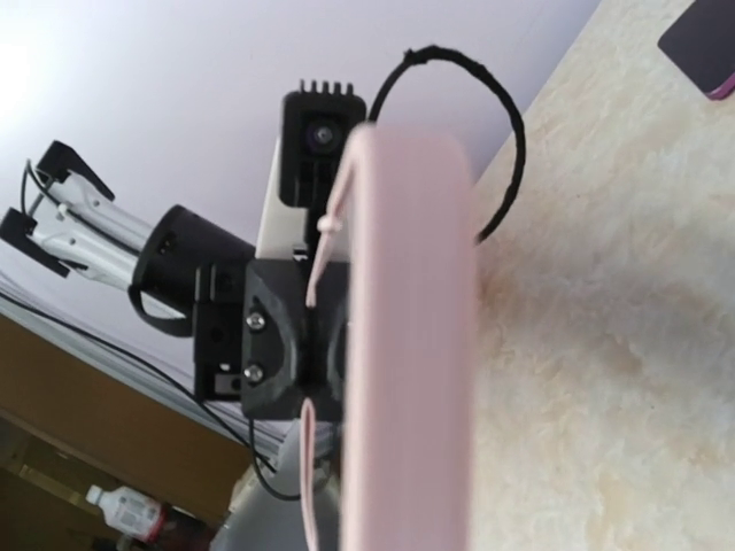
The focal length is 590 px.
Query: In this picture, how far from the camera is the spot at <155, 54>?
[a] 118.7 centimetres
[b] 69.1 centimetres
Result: [b] 69.1 centimetres
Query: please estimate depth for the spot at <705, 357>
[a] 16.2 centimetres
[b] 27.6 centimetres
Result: [b] 27.6 centimetres
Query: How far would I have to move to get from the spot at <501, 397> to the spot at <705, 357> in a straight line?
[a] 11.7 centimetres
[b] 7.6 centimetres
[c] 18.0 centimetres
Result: [c] 18.0 centimetres
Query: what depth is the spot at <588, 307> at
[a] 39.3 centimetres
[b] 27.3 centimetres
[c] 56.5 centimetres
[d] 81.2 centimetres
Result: [a] 39.3 centimetres
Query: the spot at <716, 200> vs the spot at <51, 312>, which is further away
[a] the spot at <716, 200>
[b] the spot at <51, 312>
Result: [b] the spot at <51, 312>
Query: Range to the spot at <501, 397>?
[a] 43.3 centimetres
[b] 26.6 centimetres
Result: [a] 43.3 centimetres
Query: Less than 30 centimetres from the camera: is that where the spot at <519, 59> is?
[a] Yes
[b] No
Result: [b] No
